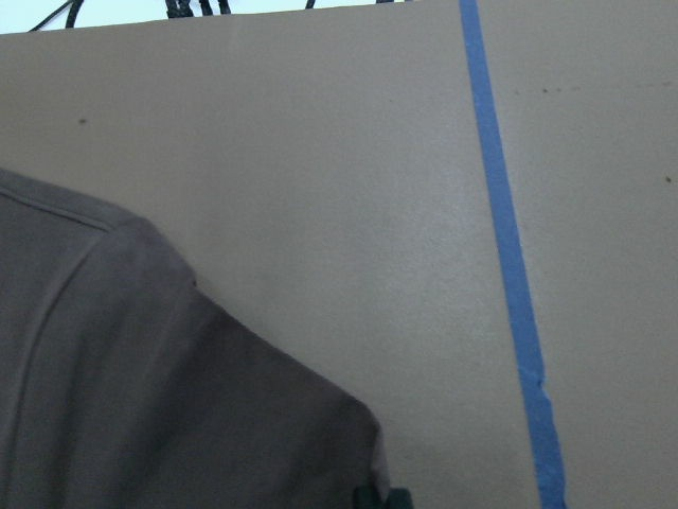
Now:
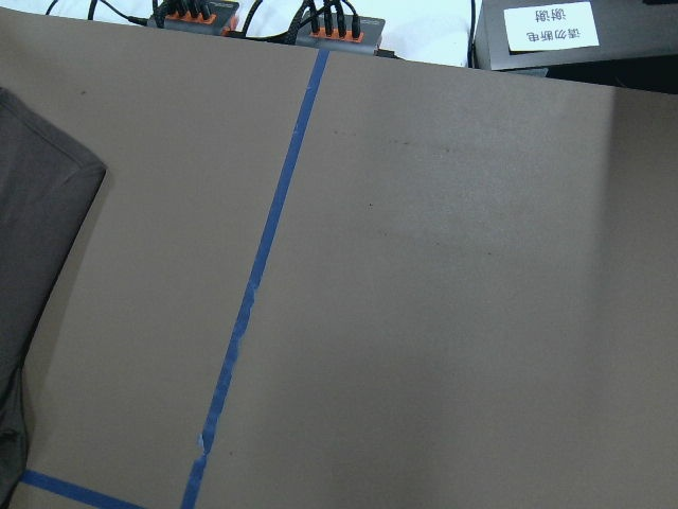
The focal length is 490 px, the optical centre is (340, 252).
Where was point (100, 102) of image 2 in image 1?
[115, 129]
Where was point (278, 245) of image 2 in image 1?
[542, 284]
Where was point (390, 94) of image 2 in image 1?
[600, 28]
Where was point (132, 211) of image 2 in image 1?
[226, 288]
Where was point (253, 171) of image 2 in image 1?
[433, 173]
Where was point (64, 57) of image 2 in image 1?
[37, 81]
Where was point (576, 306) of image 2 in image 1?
out of view
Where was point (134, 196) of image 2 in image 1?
[221, 262]
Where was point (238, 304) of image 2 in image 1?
[521, 420]
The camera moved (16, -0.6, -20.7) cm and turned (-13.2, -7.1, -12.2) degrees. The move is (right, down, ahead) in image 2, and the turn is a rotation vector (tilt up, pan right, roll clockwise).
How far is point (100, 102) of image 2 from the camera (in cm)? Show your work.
Match in image 1: (115, 129)
Lens distortion: small
Corrected for the turn = (115, 129) rotated by (13.2, 7.1, 12.2) degrees = (211, -34)
Disparity in y = -34 − 102 = -136 px
Pixels from centre = -34 − 252 = -286 px
Depth = (focal length × move down − pixels from centre × move ahead) / disparity = (490 × (-0.6) − (-286) × (-20.7)) / (-136) = (-294 − 5920.2) / (-136) = -6214.2 / (-136) = 45.7 cm
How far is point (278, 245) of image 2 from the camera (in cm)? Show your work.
Match in image 1: (542, 284)
Lens distortion: small
Corrected for the turn = (542, 284) rotated by (13.2, 7.1, 12.2) degrees = (617, 221)
Disparity in x = 617 − 278 = 339 px
Pixels from centre = 617 − 340 = 277 px
Depth = (focal length × move right − pixels from centre × move ahead) / disparity = (490 × 16 − 277 × (-20.7)) / 339 = (7840 − (-5733.9)) / 339 = 13573.9 / 339 = 40.0 cm
